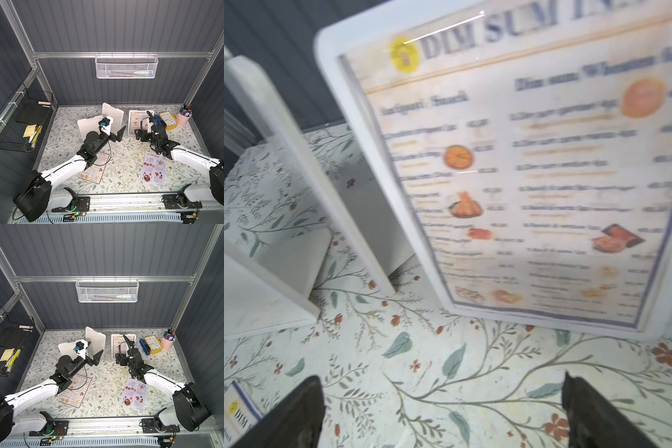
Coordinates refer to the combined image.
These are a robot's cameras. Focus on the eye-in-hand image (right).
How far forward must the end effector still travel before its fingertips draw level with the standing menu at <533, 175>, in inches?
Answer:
Along where the gripper points, the separation between its tips and the standing menu at <533, 175> is 3 inches.
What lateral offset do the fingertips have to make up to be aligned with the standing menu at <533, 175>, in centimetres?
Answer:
The arm's lateral step to align the jaws with the standing menu at <533, 175> is 4 centimetres right.
